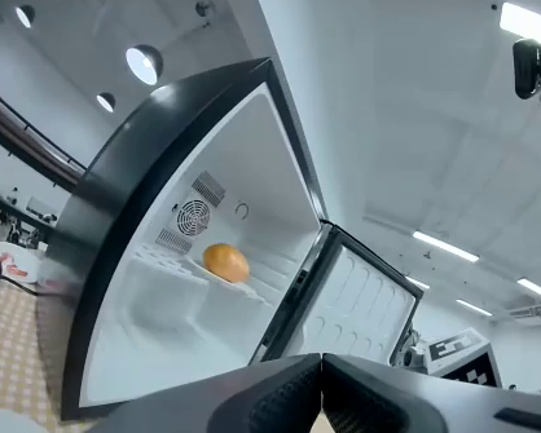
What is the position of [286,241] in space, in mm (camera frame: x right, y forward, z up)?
(42, 525, -66)

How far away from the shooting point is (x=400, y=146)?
8.595 ft

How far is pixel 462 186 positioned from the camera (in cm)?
223.5

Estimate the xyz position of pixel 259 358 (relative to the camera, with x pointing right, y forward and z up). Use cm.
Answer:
(-4.3, 41.0, -34.6)

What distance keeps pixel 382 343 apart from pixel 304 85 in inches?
67.30

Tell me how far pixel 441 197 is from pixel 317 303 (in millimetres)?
3666

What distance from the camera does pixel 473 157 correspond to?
1842 mm

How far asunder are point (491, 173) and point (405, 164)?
53.74 inches

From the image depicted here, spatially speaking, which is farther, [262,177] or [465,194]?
[465,194]

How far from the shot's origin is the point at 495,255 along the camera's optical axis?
7.753 ft

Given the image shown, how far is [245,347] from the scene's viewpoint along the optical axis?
0.432 meters

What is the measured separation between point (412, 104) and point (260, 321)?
302.5 cm

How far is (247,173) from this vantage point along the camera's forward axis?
1.410ft

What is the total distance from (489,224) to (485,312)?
410.6 centimetres

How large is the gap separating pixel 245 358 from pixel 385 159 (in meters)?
3.525

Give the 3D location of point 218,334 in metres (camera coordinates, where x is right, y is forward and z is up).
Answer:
(-0.155, 0.475, -0.308)

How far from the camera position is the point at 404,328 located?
1.526 feet

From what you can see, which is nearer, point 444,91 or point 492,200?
point 444,91

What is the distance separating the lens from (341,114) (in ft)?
6.478

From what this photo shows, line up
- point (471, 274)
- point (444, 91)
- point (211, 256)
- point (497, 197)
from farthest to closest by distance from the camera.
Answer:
point (471, 274) > point (497, 197) > point (444, 91) > point (211, 256)

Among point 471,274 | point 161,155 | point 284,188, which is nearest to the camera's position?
point 161,155

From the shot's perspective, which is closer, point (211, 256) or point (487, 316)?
point (211, 256)

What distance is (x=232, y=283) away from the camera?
0.379m
